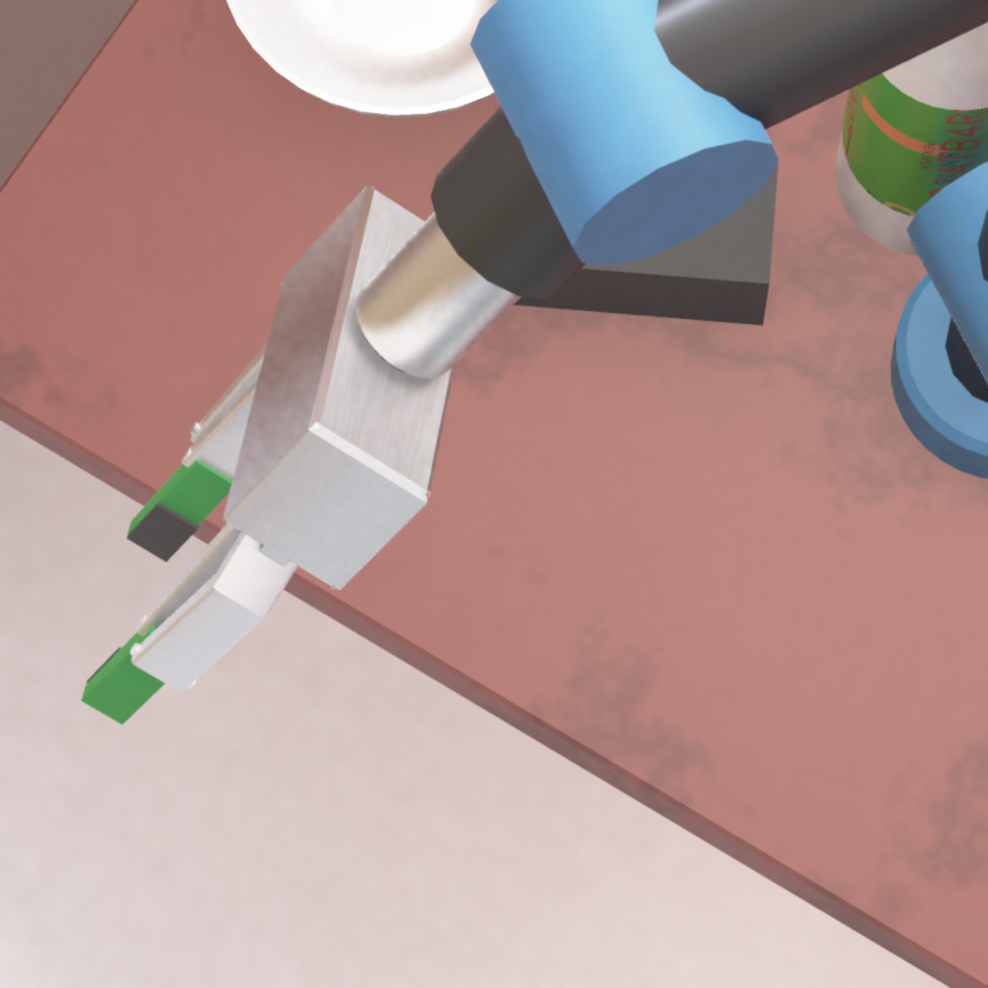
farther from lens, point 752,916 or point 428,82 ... Point 752,916
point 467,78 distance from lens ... 1.80 meters
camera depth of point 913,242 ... 1.68 meters
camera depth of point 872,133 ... 1.71 meters
